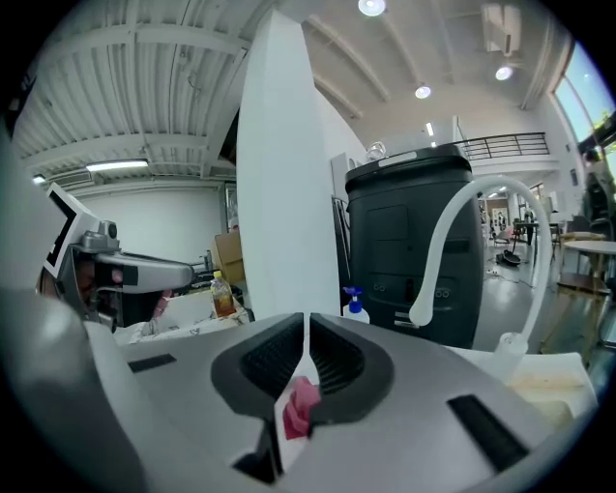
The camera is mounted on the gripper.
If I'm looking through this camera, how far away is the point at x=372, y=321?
Close to 561 mm.
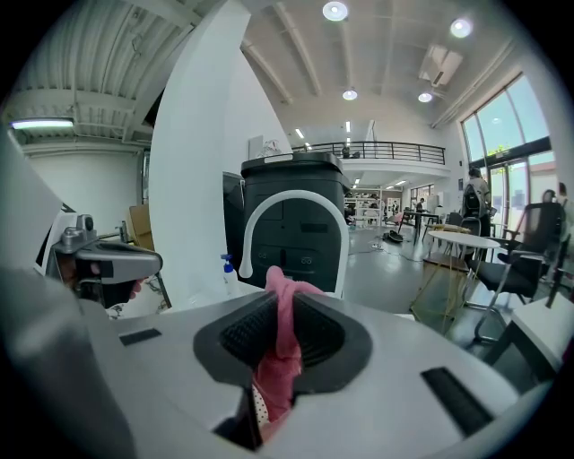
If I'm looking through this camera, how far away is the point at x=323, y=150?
Close to 5128 mm.
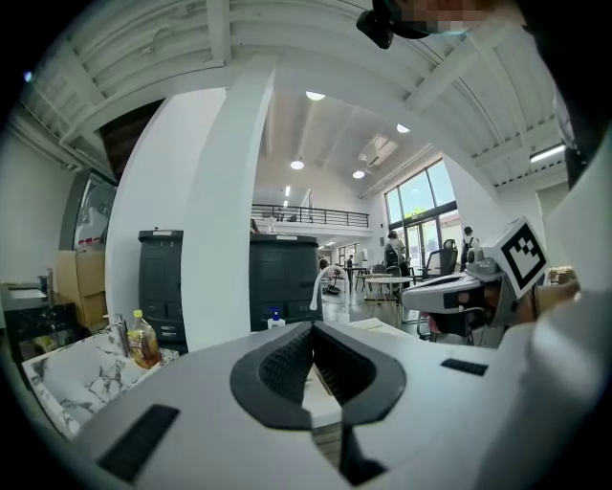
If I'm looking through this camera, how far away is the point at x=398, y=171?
Close to 4782 mm.
